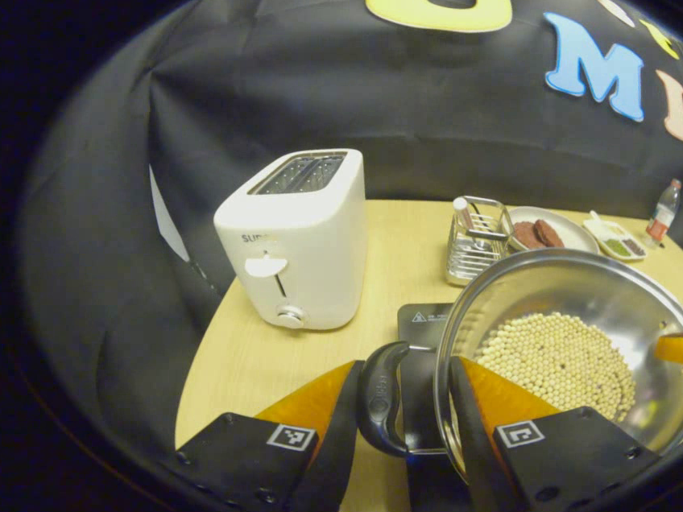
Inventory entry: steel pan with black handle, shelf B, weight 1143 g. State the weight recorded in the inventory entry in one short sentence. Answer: The recorded weight is 1143 g.
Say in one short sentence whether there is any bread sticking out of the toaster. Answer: No, there is no bread sticking out of the toaster.
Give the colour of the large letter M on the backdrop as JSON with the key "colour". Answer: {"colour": "blue"}
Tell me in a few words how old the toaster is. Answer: Can't tell from the photo.
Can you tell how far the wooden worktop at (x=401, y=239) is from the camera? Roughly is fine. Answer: 515 mm.
